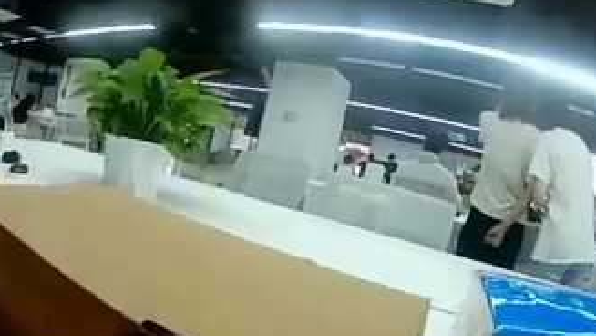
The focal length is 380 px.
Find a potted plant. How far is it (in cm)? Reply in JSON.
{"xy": [152, 114], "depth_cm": 77.8}
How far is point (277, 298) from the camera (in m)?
0.155
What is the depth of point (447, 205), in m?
1.078
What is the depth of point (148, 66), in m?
0.778
